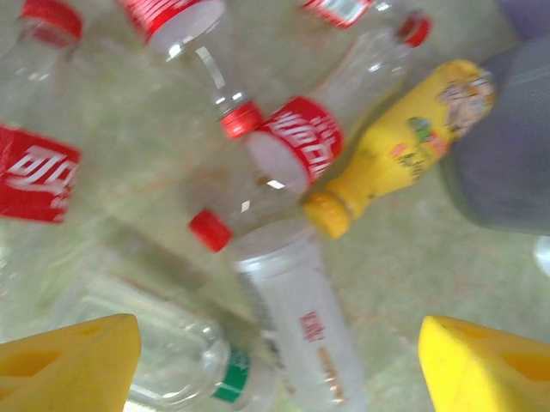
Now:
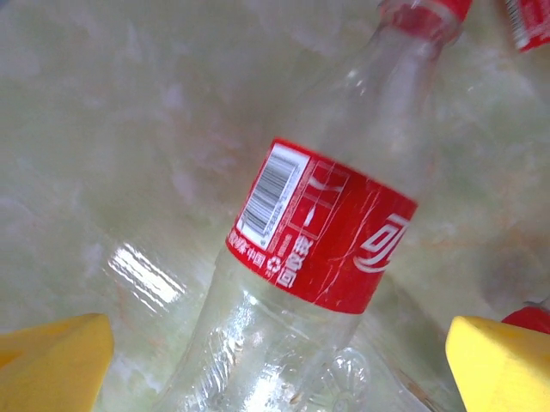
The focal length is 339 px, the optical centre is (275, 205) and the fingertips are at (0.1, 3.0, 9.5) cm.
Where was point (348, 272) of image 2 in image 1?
[6, 190]
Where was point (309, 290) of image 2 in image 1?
out of view
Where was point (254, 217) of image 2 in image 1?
out of view
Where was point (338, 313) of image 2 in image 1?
[12, 218]
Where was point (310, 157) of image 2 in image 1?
out of view
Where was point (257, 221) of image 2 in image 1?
out of view
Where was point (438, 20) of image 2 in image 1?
[59, 35]
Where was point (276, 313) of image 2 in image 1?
out of view
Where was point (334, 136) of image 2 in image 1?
out of view
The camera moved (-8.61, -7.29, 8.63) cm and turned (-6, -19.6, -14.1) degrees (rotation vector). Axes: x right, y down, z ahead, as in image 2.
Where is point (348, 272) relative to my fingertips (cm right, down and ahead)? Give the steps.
Same point in image 1: (6, 190)
Lens distortion: small
With the camera's turn undone = (6, 190) rotated by (6, 19.6, 14.1) degrees = (169, 117)
Shift in x = 169 - 348 = -179 px
Pixels from centre = 169 - 275 = -106 px
Depth = (focal length * move right - pixels from centre * move ahead) / shift = (339 * (-8.61) - (-106) * 8.63) / (-179) = (-2918.79 - (-914.78)) / (-179) = -2004.01 / (-179) = 11.2 cm
Right of the camera = (x - centre x) * depth / focal length = (348 - 275) * 11.2 / 339 = 2.4 cm
Down from the camera = (y - centre y) * depth / focal length = (272 - 205) * 11.2 / 339 = 2.2 cm
Offset = (right, down, depth) - fingertips = (2.4, 2.2, 11.2) - (0.1, 3.0, 9.5) = (2.3, -0.8, 1.7) cm
Between the fingers? no
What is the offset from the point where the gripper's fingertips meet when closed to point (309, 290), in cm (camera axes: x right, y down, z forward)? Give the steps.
Same point in image 1: out of view, so can't triangulate
Depth by eye ≈ 11.0 cm
Right of the camera = (x - centre x) * depth / focal length = (309 - 275) * 11.0 / 339 = 1.1 cm
Down from the camera = (y - centre y) * depth / focal length = (290 - 205) * 11.0 / 339 = 2.8 cm
Offset = (right, down, depth) - fingertips = (1.1, 2.8, 11.0) - (0.1, 3.0, 9.5) = (1.0, -0.2, 1.5) cm
Between the fingers? maybe
